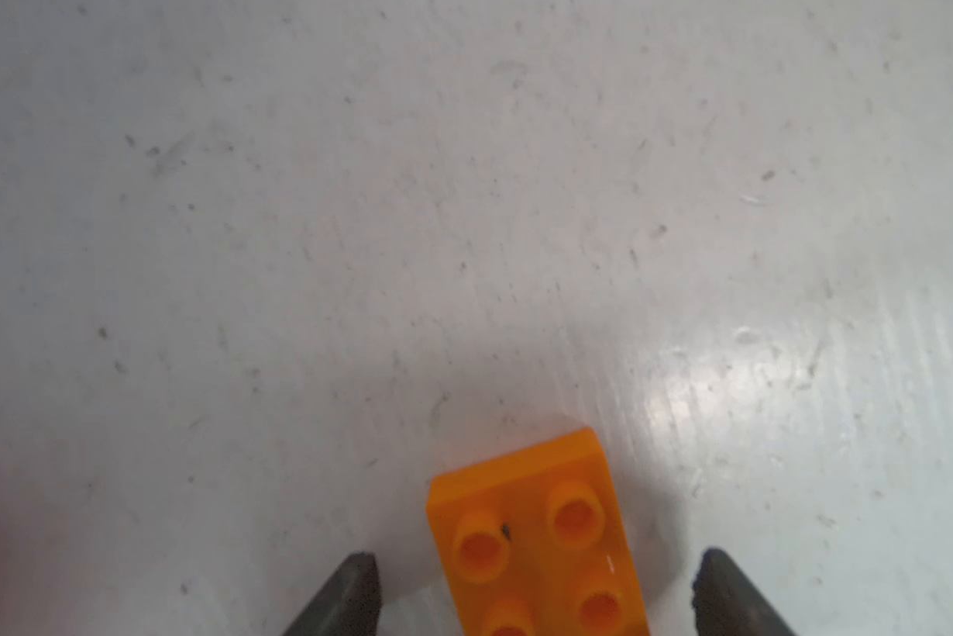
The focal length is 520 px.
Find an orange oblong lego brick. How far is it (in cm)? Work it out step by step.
Location: (524, 513)
Endpoints: (457, 608), (631, 562)
Apparent size = √((631 - 457)² + (608 - 562)²) = 180 px
Real size ≈ 3.0 cm
Distance = focal length · real size / apparent size = 520 · 3.0 / 180 = 8.7 cm
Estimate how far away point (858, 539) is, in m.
0.101
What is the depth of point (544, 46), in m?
0.087
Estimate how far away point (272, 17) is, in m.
0.084
